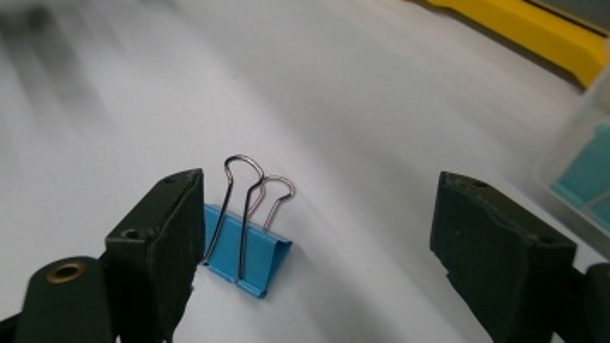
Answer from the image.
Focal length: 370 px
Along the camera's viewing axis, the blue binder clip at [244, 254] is 0.150 metres out.
